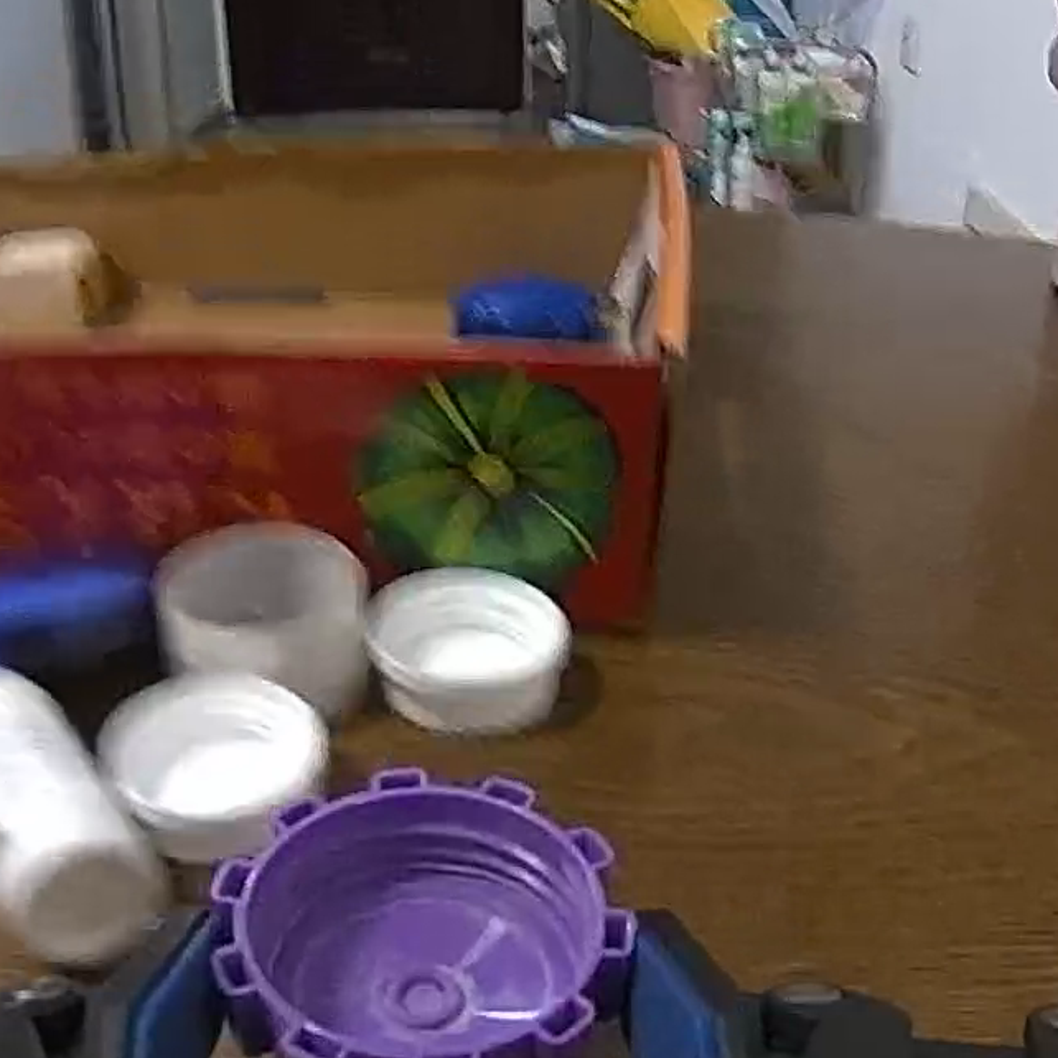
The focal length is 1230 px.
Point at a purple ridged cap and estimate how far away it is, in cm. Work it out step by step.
Location: (414, 986)
Edges: (233, 1026), (607, 882)
Span in pixels = √((607 - 233)² + (1026 - 882)²) = 401 px
True span ≈ 4.7 cm
Distance from the camera = focal length · true span / span in pixels = 1230 · 4.7 / 401 = 14.4 cm
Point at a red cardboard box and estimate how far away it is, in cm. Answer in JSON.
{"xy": [126, 450], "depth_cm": 27.9}
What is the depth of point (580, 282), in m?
0.459
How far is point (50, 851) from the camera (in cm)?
19.4
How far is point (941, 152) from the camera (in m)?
1.488
